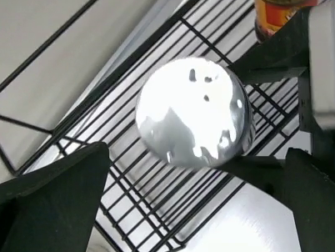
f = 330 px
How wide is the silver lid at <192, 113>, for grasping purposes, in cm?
5.8 cm, roughly.
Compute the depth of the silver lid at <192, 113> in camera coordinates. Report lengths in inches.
About 6.3 in.
